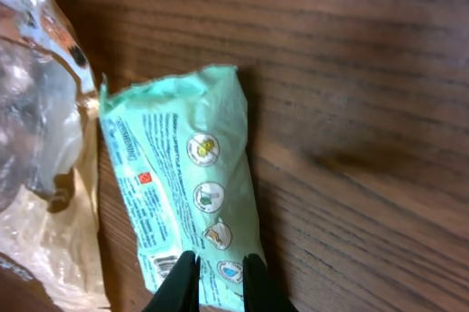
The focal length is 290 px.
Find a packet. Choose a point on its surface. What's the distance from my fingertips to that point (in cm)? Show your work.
Where the fingertips would meet: pixel (229, 267), depth ~ 9.5 cm
Packet: pixel (187, 180), depth ~ 11.1 cm
Forward = object depth - fingertip depth = 11.1 - 9.5 = 1.6 cm
Right of the fingertips ~ -1.6 cm
Down from the fingertips ~ -2.7 cm
Straight-line distance = sqrt(forward**2 + right**2 + down**2) = sqrt(1.6**2 + (-1.6)**2 + (-2.7)**2) = 3.5 cm
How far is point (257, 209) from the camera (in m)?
0.141
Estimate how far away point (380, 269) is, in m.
0.122
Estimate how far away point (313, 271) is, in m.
0.136
